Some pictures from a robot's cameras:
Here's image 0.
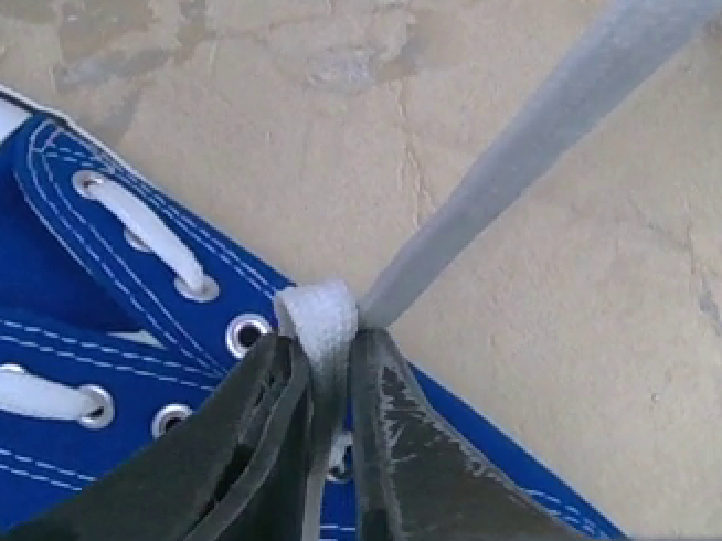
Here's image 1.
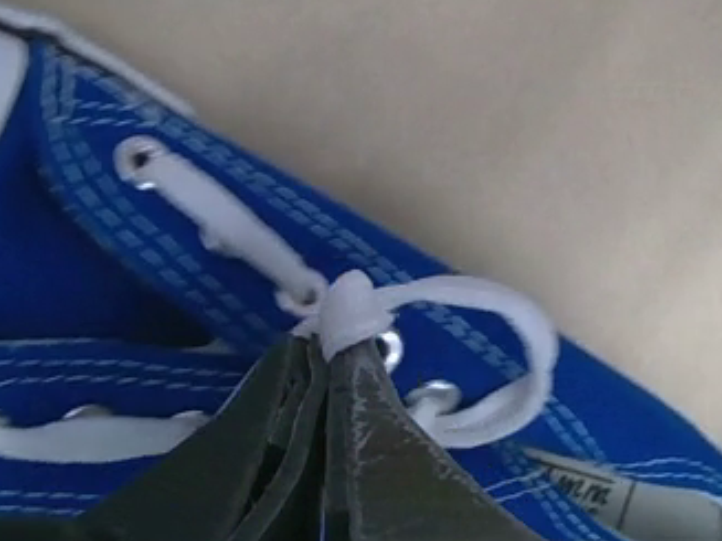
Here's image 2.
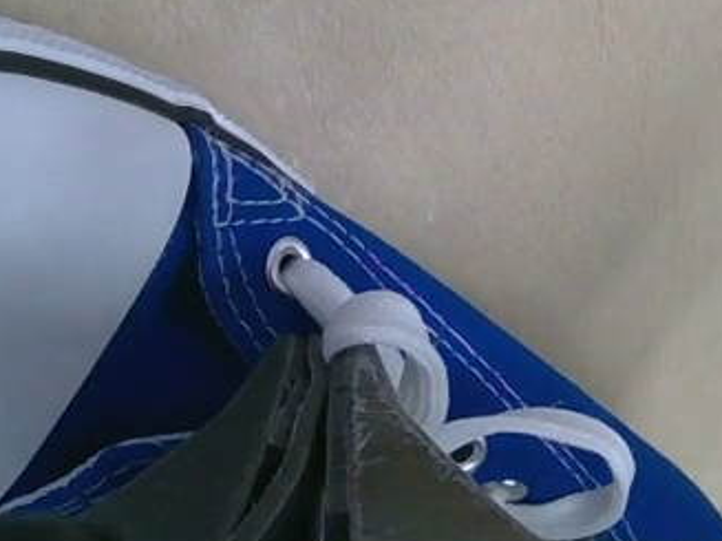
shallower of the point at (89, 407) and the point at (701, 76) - the point at (89, 407)
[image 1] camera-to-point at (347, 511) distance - 80mm
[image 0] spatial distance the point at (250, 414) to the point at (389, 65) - 197mm
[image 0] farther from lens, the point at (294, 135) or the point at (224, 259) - the point at (294, 135)
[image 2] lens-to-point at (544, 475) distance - 179mm
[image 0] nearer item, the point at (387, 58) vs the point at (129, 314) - the point at (129, 314)
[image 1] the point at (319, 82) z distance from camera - 211mm
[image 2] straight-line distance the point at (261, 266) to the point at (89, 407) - 32mm
